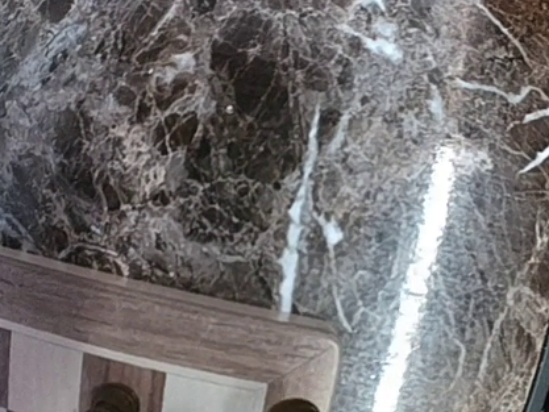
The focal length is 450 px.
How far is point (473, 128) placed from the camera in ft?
0.553

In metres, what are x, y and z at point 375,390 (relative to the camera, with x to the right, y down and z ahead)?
(0.039, 0.071, 0.161)

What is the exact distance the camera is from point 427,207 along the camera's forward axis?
6.54 inches

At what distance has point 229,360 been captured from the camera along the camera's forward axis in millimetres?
137

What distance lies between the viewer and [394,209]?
0.166 meters

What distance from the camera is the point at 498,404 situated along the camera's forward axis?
0.160 metres

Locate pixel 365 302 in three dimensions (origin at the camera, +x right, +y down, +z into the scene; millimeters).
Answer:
(34, 36, 163)

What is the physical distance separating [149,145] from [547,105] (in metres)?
0.167

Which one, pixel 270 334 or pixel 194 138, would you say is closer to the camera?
pixel 270 334

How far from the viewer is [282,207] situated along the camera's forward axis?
0.166 m

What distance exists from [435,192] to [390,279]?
3.8cm

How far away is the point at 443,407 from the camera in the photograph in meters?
0.160

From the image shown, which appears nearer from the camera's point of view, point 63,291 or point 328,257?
point 63,291

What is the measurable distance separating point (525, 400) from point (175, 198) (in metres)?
0.168

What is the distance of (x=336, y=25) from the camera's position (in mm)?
171

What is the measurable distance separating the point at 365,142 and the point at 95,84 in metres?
0.109

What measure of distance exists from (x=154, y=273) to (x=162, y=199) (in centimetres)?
2.7

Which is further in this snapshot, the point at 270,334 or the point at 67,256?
the point at 67,256

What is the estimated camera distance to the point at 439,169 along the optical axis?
167 mm

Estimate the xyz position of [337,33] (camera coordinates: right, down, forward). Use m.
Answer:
(0.024, -0.069, 0.171)

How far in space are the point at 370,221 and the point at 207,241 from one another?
0.200 feet
